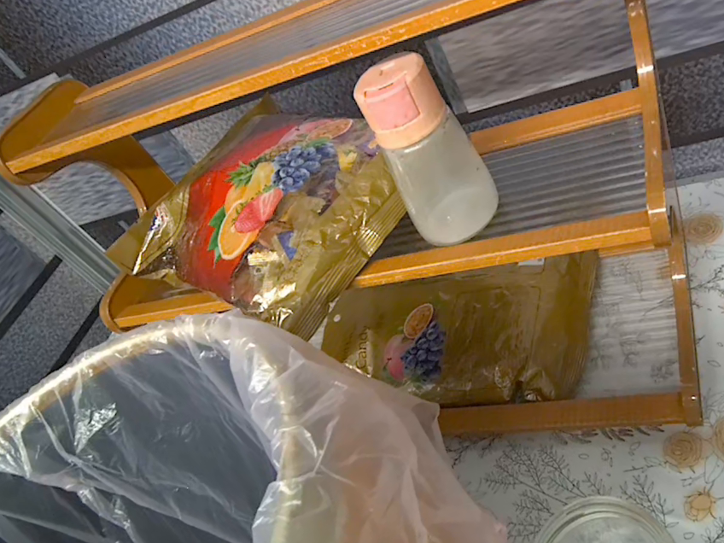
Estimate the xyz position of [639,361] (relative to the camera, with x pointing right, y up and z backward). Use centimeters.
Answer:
(23.0, -7.0, -43.6)

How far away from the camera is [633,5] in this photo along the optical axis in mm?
336

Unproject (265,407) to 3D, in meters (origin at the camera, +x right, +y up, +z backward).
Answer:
(-0.032, -0.047, -0.218)

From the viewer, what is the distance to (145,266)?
0.57 meters

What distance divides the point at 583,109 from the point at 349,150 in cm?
18.5

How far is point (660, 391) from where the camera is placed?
41.0 cm

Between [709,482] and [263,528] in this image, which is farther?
[709,482]

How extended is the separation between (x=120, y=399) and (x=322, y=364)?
12.8 cm

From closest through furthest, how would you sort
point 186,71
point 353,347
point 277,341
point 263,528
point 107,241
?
point 263,528, point 277,341, point 186,71, point 353,347, point 107,241

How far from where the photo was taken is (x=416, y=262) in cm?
40.6

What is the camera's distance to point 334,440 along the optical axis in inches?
7.88

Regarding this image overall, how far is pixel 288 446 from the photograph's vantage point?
0.20 metres

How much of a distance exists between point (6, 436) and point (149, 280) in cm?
28.5

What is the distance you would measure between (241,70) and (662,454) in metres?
0.39

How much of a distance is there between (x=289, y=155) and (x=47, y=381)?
0.790 feet

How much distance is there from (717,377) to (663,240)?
15.3 centimetres

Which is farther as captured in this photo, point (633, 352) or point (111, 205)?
point (111, 205)

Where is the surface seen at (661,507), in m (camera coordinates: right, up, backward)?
(0.207, -0.153, -0.358)

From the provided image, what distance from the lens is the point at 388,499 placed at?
191 mm

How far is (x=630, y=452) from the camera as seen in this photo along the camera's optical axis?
39.4cm

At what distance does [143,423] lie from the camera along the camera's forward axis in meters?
0.31

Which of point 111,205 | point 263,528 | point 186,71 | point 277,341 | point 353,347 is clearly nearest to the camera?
point 263,528

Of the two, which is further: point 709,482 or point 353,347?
point 353,347
